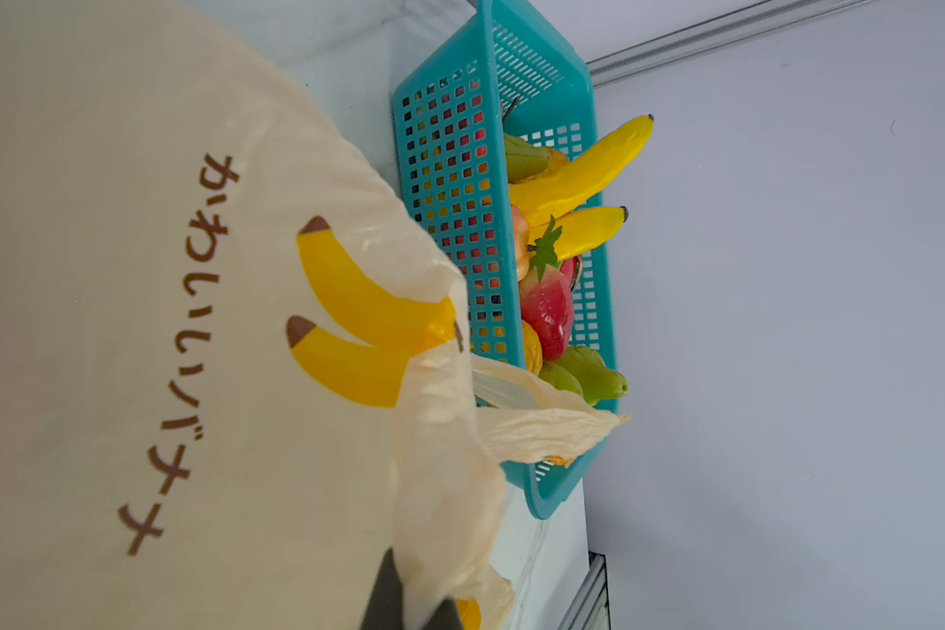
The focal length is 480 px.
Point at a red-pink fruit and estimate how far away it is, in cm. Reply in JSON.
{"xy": [548, 306], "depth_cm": 36.7}
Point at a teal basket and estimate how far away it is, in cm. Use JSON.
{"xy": [462, 116], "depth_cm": 33.4}
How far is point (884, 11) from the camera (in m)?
0.571
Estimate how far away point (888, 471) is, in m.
0.591
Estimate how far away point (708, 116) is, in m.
0.679
